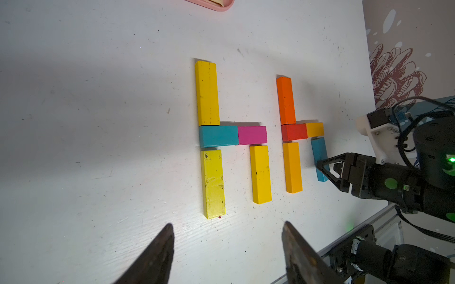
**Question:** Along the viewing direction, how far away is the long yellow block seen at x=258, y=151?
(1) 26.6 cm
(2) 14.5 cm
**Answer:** (1)

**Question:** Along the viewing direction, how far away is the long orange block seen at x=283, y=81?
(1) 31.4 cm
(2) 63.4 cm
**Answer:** (1)

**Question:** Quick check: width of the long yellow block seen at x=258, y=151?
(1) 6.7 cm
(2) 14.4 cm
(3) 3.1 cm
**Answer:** (3)

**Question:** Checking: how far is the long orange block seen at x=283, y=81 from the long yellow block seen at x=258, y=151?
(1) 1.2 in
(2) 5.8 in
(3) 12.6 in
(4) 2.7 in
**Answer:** (2)

